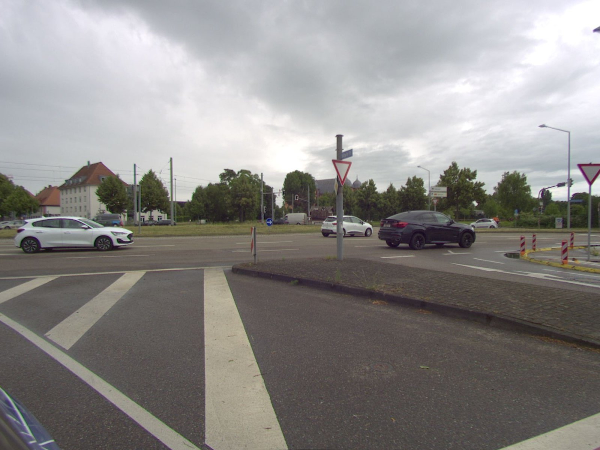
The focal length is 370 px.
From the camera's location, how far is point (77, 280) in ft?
29.6

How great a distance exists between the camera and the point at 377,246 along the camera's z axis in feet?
56.9

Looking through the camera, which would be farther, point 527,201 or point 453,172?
point 527,201

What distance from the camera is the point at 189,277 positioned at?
904 centimetres

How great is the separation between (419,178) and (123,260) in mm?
61557

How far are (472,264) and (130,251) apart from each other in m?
13.5

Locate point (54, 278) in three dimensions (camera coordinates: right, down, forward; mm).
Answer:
(-6107, 1284, 9570)

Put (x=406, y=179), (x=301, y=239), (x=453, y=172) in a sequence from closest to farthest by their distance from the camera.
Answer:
(x=301, y=239), (x=453, y=172), (x=406, y=179)

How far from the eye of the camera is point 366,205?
76270 mm

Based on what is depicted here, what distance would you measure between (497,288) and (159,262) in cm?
1004

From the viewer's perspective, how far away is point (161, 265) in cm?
1144

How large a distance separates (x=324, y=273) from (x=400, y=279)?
1.71 meters

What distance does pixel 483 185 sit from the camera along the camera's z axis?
5829 centimetres

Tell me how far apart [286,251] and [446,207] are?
51.9 metres

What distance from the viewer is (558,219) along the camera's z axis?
51.8 metres

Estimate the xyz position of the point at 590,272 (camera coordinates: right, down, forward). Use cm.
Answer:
(750, 118, 940)

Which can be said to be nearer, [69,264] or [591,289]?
[591,289]

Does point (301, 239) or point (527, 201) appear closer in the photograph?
point (301, 239)

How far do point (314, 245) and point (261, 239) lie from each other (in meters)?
6.22

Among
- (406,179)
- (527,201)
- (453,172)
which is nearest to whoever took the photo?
(453,172)

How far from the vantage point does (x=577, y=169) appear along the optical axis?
12.1 metres

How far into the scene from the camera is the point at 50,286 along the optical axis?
8.42m

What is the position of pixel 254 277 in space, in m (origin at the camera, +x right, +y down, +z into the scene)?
(-1.06, 1.20, 8.85)
